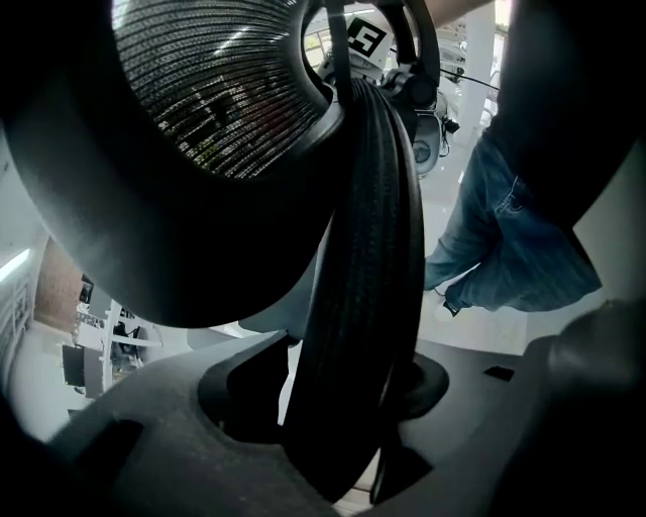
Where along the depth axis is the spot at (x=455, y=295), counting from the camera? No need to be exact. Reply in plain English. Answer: The depth of the spot at (x=455, y=295) is 74 centimetres.
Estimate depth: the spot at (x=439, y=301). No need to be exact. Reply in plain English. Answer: The spot at (x=439, y=301) has a depth from the camera of 84 centimetres.
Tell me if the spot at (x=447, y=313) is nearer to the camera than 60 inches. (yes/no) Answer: yes
